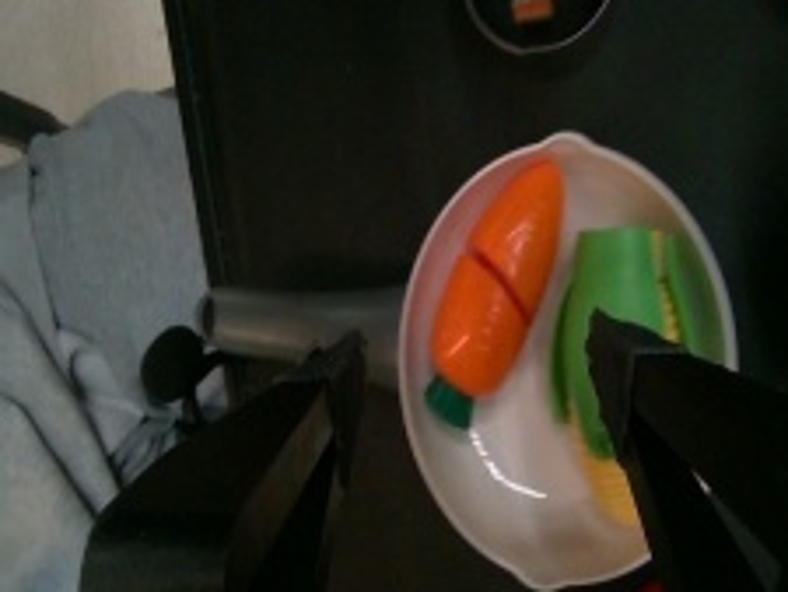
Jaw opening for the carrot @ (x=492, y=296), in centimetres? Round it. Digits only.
3
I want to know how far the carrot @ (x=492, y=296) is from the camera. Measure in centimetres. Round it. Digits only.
21
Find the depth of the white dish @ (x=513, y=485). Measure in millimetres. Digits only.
227
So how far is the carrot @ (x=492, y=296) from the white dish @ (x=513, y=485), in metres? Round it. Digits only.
0.06
